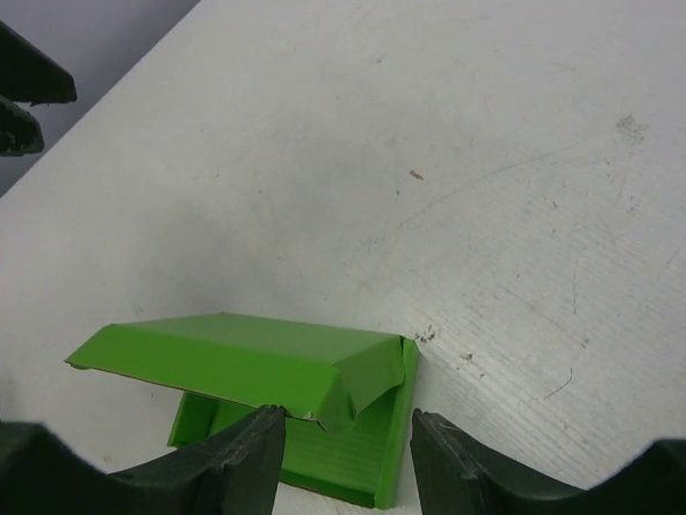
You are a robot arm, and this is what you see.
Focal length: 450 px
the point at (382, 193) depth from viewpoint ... 305 mm
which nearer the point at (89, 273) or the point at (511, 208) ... The point at (511, 208)
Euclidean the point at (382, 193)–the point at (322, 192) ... 47 mm
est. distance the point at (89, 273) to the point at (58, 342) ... 61 mm
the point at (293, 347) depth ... 178 mm
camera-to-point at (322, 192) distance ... 326 mm
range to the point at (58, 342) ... 363 mm
